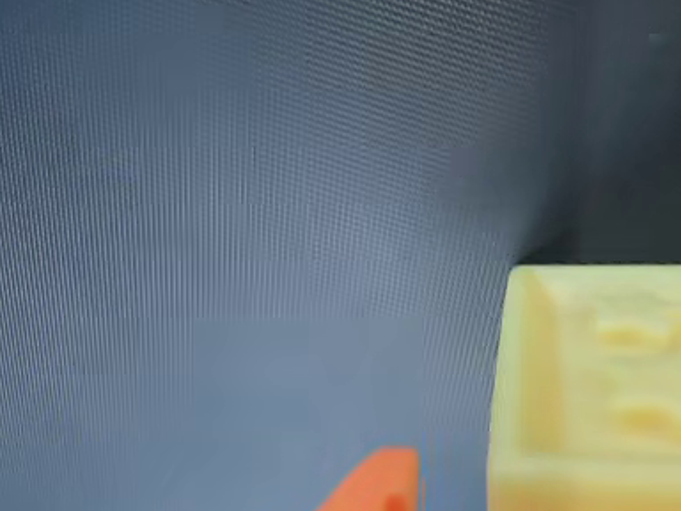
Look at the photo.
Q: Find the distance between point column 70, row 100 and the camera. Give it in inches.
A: 6.4 inches.
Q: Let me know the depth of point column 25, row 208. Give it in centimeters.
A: 17.9 centimeters.
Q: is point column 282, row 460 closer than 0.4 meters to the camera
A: Yep.
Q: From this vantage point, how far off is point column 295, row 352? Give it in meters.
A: 0.185 meters.
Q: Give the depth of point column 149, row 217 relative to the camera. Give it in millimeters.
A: 173 millimeters.
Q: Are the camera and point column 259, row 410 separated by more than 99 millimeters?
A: Yep.
